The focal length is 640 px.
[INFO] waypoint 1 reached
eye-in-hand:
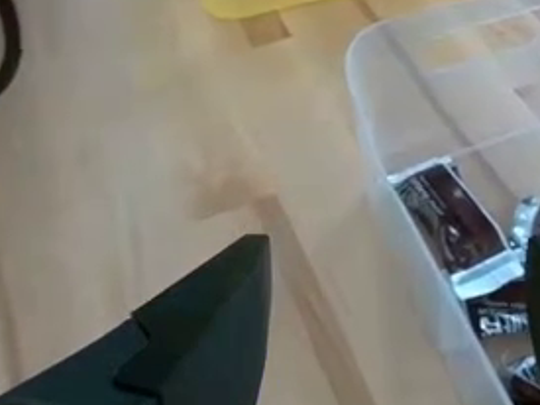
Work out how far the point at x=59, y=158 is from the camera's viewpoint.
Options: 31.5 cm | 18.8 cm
31.5 cm
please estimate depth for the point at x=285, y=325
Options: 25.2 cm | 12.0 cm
25.2 cm
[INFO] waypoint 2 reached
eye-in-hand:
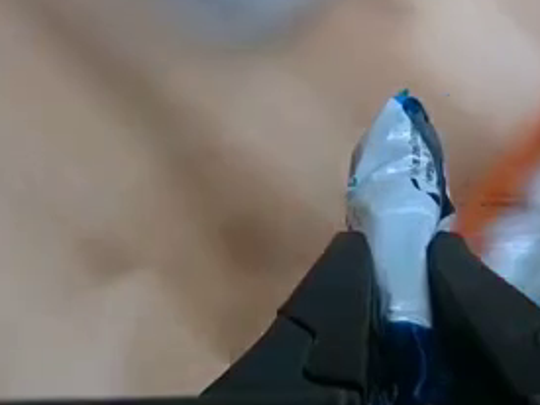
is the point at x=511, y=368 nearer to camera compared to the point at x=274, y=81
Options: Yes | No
Yes
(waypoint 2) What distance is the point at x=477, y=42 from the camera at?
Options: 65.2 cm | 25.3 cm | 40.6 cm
25.3 cm
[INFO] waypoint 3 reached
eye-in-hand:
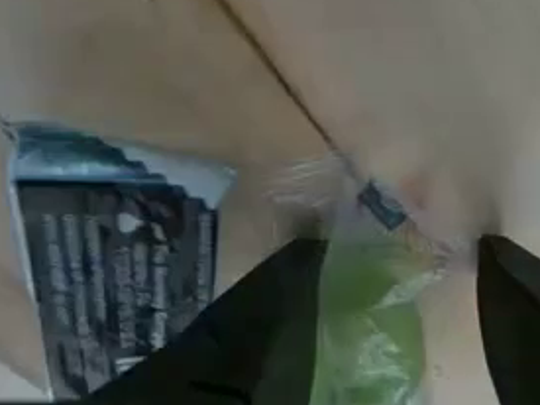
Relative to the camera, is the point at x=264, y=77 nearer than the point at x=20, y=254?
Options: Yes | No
Yes
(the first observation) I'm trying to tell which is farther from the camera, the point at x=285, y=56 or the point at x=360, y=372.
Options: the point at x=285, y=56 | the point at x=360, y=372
the point at x=285, y=56
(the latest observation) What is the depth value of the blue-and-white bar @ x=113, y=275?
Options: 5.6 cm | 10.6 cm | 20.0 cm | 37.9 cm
10.6 cm
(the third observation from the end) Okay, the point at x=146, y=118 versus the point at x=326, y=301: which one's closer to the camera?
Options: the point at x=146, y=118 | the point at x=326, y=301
the point at x=326, y=301
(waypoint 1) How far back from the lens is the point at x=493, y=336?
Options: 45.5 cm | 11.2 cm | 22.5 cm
22.5 cm
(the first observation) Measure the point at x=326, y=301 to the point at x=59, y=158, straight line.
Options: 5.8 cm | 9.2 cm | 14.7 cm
14.7 cm
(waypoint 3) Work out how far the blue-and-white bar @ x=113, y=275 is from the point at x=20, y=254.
1.8 cm
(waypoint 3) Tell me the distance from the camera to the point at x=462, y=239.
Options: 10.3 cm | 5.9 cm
10.3 cm
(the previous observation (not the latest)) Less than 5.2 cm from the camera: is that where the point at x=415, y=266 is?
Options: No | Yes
No
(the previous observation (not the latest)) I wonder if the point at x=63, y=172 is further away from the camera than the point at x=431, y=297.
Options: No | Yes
Yes
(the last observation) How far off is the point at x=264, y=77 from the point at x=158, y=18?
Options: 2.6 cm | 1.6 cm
1.6 cm
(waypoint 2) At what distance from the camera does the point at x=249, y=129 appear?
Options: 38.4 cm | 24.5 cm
24.5 cm
